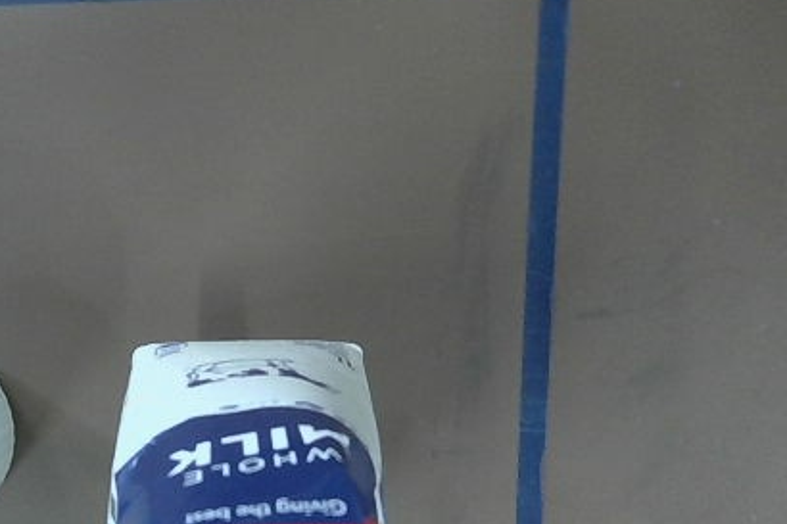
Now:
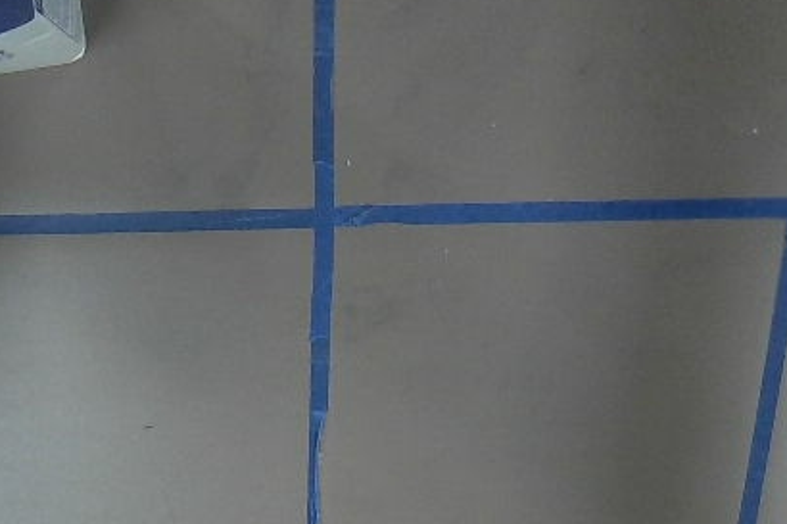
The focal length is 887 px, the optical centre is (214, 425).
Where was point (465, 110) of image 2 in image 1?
[717, 499]
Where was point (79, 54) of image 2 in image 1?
hidden
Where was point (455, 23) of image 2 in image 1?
[708, 397]
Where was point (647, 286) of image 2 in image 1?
out of view
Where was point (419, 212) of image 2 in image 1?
out of view
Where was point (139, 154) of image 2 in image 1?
out of view
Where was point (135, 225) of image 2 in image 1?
out of view
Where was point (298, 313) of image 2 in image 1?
out of view
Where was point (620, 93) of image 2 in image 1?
out of view
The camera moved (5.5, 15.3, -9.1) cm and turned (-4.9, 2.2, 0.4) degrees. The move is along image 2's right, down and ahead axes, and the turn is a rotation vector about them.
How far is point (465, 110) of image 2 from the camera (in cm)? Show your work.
In image 1: (717, 499)
Lens distortion: small
Without the rotation = (717, 499) rotated by (4.9, -2.2, -0.4) degrees = (672, 419)
Shift in y = 419 − 110 = 309 px
Pixels from centre = 419 − 425 = -6 px
Depth = (focal length × move down − pixels from centre × move ahead) ÷ shift = (887 × 15.3 − (-6) × (-9.1)) ÷ 309 = (13571.1 − 54.6) ÷ 309 = 13516.5 ÷ 309 = 43.7 cm
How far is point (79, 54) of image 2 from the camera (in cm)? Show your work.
In image 1: hidden, so can't triangulate
Estimated depth ≈ 42.7 cm
